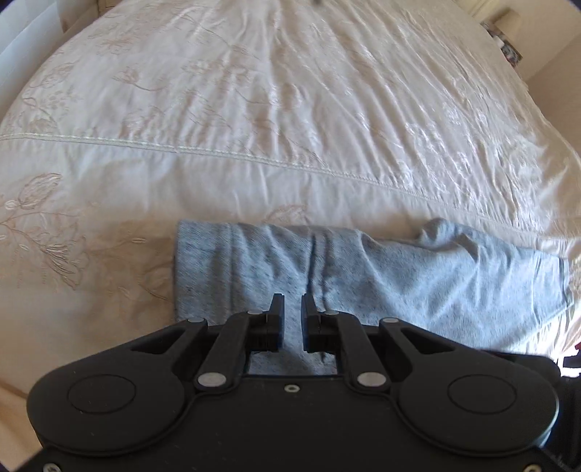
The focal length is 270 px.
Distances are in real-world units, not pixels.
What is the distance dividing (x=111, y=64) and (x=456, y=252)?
45.5 centimetres

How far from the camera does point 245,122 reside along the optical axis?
10.22 inches

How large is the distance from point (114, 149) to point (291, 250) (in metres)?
0.19

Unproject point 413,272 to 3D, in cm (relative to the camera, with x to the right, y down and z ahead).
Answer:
(11.1, 3.2, 23.1)

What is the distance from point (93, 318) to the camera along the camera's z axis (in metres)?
0.16

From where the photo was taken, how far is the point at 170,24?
0.880ft

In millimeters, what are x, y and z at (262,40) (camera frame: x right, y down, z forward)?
(-45, -284, 314)

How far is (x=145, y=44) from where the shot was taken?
24.5 centimetres

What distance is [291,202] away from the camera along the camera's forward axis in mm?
250

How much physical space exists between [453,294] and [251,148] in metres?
0.26

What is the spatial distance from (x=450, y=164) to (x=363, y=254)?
10.29 inches

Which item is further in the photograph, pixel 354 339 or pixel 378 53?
pixel 378 53

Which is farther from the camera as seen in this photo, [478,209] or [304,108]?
[478,209]

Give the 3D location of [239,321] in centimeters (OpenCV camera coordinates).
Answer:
(-2.0, 3.0, 9.3)

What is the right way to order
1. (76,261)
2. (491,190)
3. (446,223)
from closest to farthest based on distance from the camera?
(76,261), (446,223), (491,190)

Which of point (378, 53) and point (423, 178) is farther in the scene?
point (378, 53)

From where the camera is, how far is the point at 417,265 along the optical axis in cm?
23.3

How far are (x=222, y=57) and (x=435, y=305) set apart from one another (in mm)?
376

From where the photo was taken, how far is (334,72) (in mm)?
335

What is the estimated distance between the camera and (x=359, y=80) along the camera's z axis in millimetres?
346

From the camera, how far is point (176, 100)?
240 millimetres

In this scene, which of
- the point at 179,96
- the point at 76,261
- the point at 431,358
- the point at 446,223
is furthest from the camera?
the point at 446,223

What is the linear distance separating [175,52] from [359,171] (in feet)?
0.89
